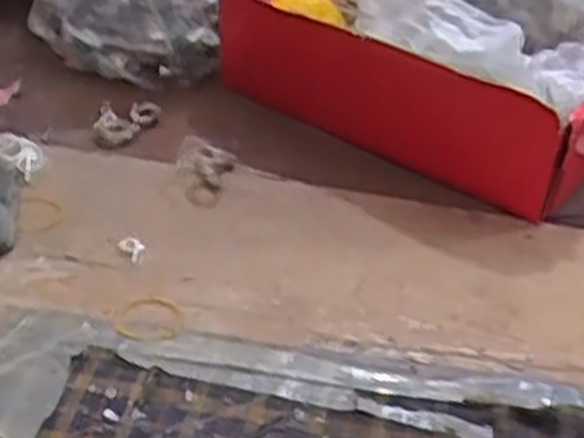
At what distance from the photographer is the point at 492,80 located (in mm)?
451

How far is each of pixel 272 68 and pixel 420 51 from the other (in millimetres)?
97

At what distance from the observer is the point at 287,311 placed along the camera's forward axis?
1.389ft

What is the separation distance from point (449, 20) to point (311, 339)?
0.556 ft

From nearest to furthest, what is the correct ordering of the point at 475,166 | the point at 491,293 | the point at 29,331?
the point at 29,331 < the point at 491,293 < the point at 475,166

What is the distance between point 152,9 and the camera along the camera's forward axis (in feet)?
1.813

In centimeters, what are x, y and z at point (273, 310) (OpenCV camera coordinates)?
(-0.8, 4.0, 42.4)

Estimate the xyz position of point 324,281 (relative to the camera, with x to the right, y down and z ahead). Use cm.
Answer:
(1.5, 2.8, 43.8)

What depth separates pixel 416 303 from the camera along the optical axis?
0.429 m

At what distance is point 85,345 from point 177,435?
6.1 cm

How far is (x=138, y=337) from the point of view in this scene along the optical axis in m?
0.399

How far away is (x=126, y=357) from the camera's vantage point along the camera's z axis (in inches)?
15.29

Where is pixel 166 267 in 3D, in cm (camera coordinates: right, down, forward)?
(-5.8, 2.2, 44.0)

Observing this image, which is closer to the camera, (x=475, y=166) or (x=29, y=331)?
(x=29, y=331)

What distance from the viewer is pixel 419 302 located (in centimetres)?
43.0

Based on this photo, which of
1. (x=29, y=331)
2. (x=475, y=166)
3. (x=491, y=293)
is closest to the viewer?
(x=29, y=331)

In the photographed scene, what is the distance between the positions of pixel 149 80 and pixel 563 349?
0.935ft

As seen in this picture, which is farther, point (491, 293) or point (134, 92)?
point (134, 92)

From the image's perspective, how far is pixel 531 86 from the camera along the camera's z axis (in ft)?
1.473

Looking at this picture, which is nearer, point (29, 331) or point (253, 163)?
point (29, 331)

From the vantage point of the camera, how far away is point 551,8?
520 mm

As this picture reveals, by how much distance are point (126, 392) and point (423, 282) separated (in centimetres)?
14.8

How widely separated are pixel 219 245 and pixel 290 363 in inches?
3.34
